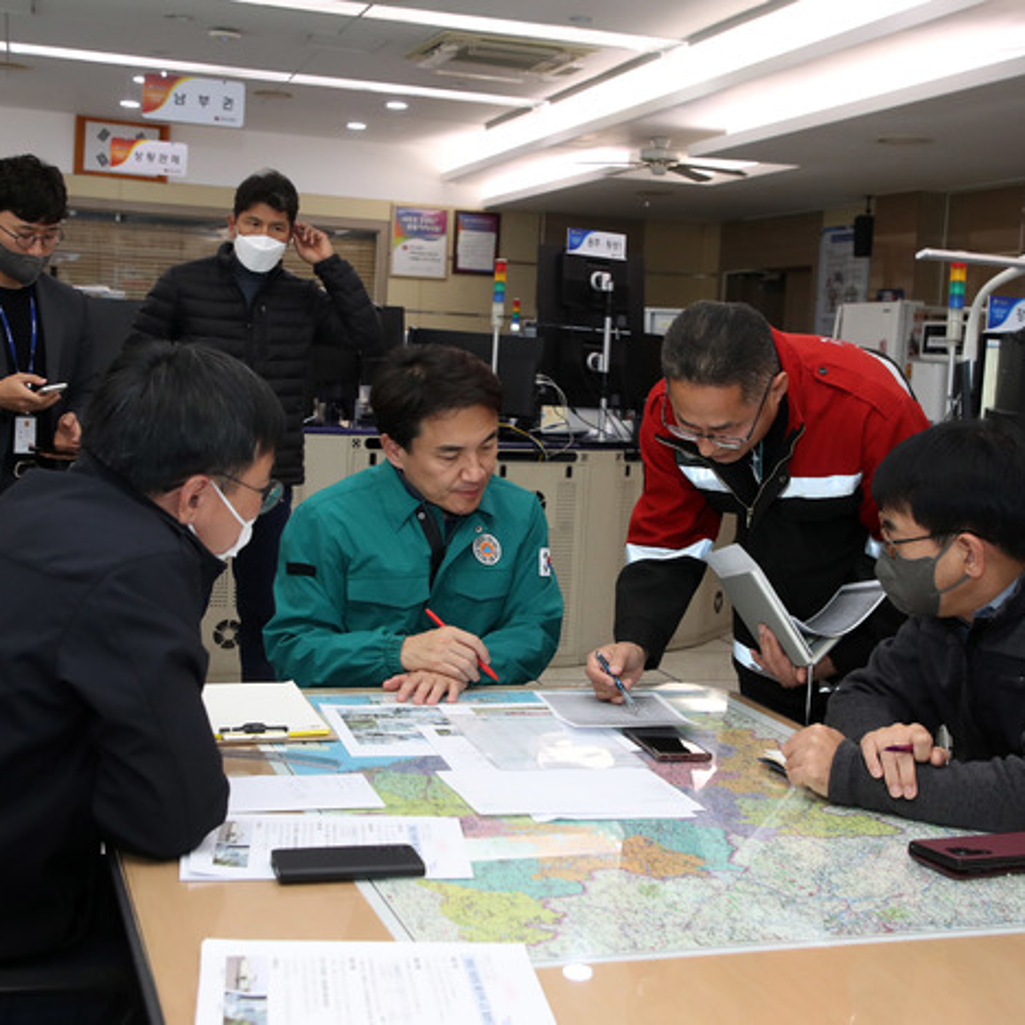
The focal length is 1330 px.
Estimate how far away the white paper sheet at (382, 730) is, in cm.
189.7
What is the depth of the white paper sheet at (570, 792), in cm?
162.8
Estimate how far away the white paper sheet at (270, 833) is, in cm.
143.3
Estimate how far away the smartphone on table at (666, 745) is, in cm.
186.5
